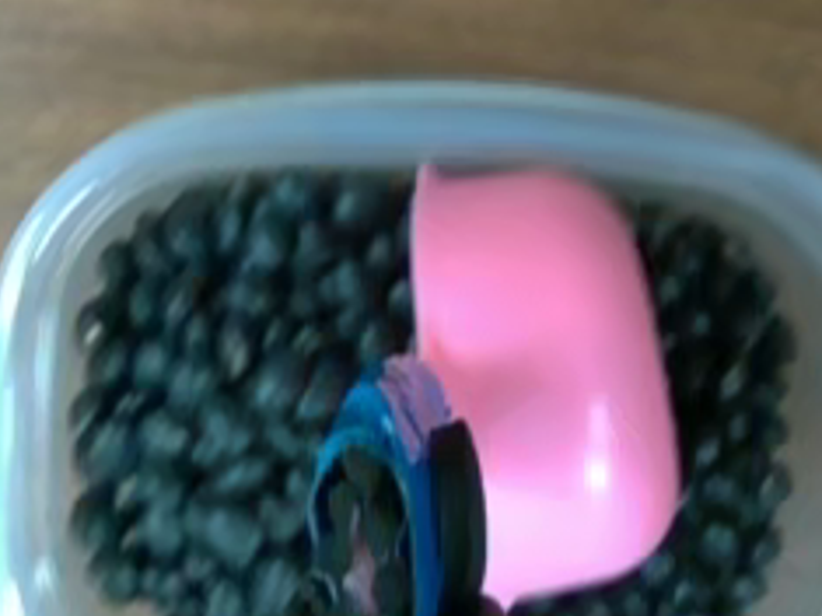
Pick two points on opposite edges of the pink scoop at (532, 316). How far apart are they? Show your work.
Actual size ≈ 7.3 cm
Edges: (503, 171), (586, 583)
Size in pixels = √((586 − 503)² + (583 − 171)²) = 420 px
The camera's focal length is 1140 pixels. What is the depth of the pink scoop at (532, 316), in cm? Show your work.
Distance = focal length × actual size / size in pixels = 1140 × 7.3 / 420 = 19.8 cm
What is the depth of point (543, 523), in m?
0.19
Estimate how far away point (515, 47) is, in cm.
26.1
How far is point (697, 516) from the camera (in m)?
0.22
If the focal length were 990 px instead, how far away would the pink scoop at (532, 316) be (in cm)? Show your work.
Distance = focal length × actual size / size in pixels = 990 × 7.3 / 420 = 17.2 cm
